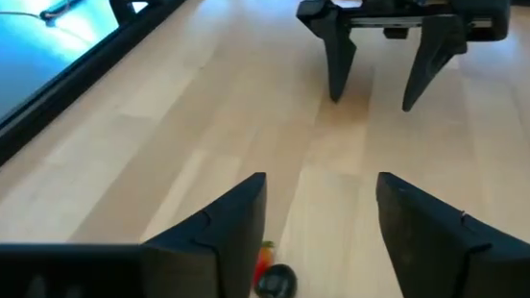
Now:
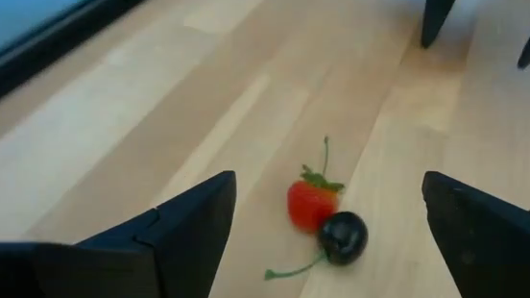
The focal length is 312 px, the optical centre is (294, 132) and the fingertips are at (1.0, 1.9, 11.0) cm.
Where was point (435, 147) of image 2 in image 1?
[350, 189]
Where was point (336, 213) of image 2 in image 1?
[270, 267]
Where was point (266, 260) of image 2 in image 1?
out of view
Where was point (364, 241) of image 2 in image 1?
[294, 287]
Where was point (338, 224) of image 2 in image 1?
[271, 276]
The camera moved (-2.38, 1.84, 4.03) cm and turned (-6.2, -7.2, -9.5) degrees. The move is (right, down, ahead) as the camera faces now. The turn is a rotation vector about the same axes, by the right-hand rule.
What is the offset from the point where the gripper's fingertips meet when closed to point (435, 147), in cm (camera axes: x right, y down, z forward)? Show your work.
In image 1: (350, 189)
Lens distortion: small
Without the rotation = (350, 189) rotated by (6.2, 7.2, 9.5) degrees = (383, 168)
Parallax in x = 383 - 435 = -52 px
Pixels from centre = 383 - 294 = 89 px
Depth = (focal length · move right - pixels from centre · move ahead) / parallax = (312 · (-2.38) - 89 · 4.03) / (-52) = (-742.56 - 358.67) / (-52) = -1101.23 / (-52) = 21.2 cm
Right of the camera = (x - centre x) · depth / focal length = (435 - 294) · 21.2 / 312 = 9.6 cm
Down from the camera = (y - centre y) · depth / focal length = (147 - 132) · 21.2 / 312 = 1.0 cm
Offset = (right, down, depth) - fingertips = (9.6, 1.0, 21.2) - (1.0, 1.9, 11.0) = (8.6, -0.9, 10.2) cm
Between the fingers? no
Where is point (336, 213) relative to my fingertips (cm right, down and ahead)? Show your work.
In image 1: (270, 267)
Lens distortion: small
Without the rotation = (270, 267) rotated by (6.2, 7.2, 9.5) degrees = (291, 226)
Parallax in x = 291 - 336 = -45 px
Pixels from centre = 291 - 294 = -3 px
Depth = (focal length · move right - pixels from centre · move ahead) / parallax = (312 · (-2.38) - (-3) · 4.03) / (-45) = (-742.56 - (-12.09)) / (-45) = -730.47 / (-45) = 16.2 cm
Right of the camera = (x - centre x) · depth / focal length = (336 - 294) · 16.2 / 312 = 2.2 cm
Down from the camera = (y - centre y) · depth / focal length = (213 - 132) · 16.2 / 312 = 4.2 cm
Offset = (right, down, depth) - fingertips = (2.2, 4.2, 16.2) - (1.0, 1.9, 11.0) = (1.2, 2.3, 5.2) cm
Between the fingers? no
